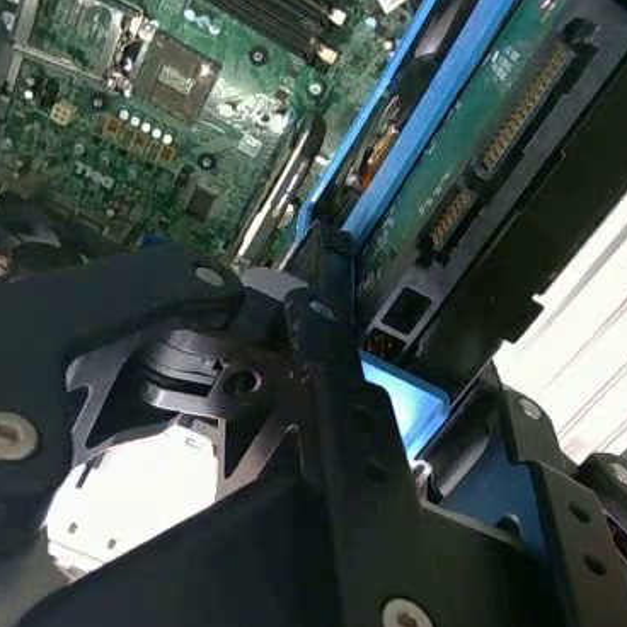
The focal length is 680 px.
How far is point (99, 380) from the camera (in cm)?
9.5
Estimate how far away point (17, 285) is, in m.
0.086
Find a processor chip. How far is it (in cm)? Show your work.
Position in the image: (174, 80)
Edge pixels: (145, 62), (207, 94)
Size in pixels = sqrt((207 - 145)^2 + (94 - 62)^2) = 70 px
Actual size ≈ 4.0 cm
Distance = focal length * actual size / size in pixels = 680 * 4.0 / 70 = 38.9 cm
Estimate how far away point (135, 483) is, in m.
0.619
